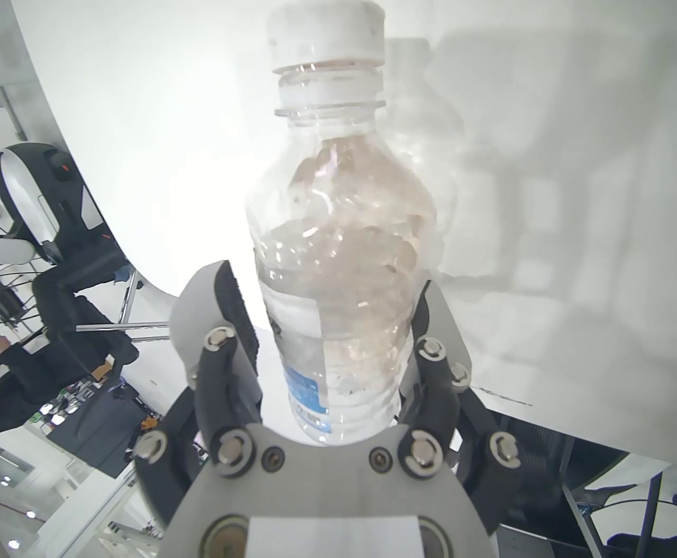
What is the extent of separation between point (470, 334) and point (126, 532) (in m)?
6.707

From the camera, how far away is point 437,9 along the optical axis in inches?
2.77

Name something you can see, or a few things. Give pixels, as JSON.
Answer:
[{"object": "clear water bottle", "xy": [339, 223]}]

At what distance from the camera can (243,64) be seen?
105mm

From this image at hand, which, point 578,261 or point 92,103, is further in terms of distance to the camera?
point 92,103

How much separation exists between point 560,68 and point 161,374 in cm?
394.8

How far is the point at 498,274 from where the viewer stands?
0.361ft

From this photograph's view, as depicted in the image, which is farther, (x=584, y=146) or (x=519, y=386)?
(x=519, y=386)

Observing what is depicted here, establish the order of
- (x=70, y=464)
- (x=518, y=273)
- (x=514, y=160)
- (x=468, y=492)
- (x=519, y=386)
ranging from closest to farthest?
(x=468, y=492), (x=514, y=160), (x=518, y=273), (x=519, y=386), (x=70, y=464)

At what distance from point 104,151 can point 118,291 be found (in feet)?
7.351

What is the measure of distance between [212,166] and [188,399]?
0.414 feet

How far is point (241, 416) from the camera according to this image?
0.229 ft

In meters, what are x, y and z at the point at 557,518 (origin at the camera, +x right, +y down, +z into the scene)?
(0.524, 0.547, 0.504)

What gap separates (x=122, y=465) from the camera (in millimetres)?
4396

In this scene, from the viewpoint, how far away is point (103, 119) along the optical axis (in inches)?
6.32

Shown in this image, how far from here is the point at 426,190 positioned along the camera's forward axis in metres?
0.099

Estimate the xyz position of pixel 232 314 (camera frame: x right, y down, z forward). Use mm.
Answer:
(-38, 13, 99)

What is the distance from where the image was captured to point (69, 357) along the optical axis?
1.106m
